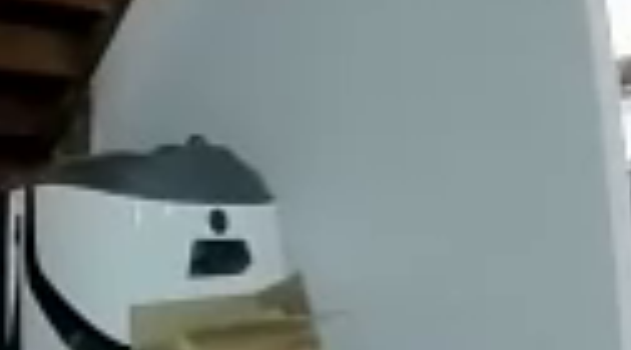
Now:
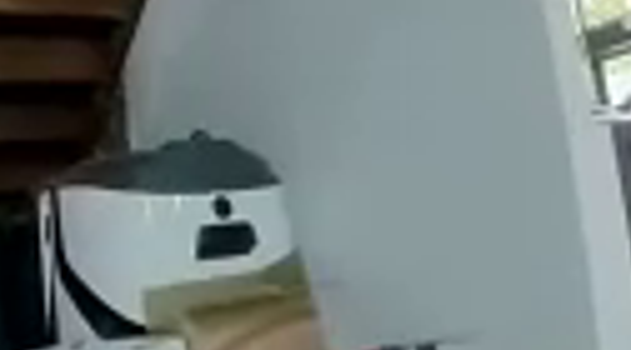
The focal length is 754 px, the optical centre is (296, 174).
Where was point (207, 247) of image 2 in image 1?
[200, 263]
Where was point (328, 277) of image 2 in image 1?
[328, 307]
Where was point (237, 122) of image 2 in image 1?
[231, 132]
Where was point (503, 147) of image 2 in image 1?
[533, 181]
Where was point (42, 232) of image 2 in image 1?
[11, 233]
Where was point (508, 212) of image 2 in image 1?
[533, 250]
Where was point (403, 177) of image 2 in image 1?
[415, 205]
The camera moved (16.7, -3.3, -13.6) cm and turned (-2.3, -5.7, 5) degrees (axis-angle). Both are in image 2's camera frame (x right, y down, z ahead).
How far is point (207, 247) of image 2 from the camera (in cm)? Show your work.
Same point in image 1: (200, 263)
Lens distortion: small
Corrected for the turn = (200, 263) rotated by (2.3, 5.7, -5) degrees = (282, 237)
Shift in x = 282 - 207 = 75 px
Pixels from centre = 282 - 296 = -14 px
Depth = (focal length * move right - pixels from centre * move ahead) / shift = (754 * 16.7 - (-14) * (-13.6)) / 75 = (12591.8 - 190.4) / 75 = 12401.4 / 75 = 165.4 cm
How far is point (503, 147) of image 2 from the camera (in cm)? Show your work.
Same point in image 1: (533, 181)
Lens distortion: small
Corrected for the turn = (533, 181) rotated by (2.3, 5.7, -5) degrees = (617, 126)
Shift in x = 617 - 503 = 114 px
Pixels from centre = 617 - 296 = 321 px
Depth = (focal length * move right - pixels from centre * move ahead) / shift = (754 * 16.7 - 321 * (-13.6)) / 114 = (12591.8 - (-4365.6)) / 114 = 16957.4 / 114 = 148.7 cm
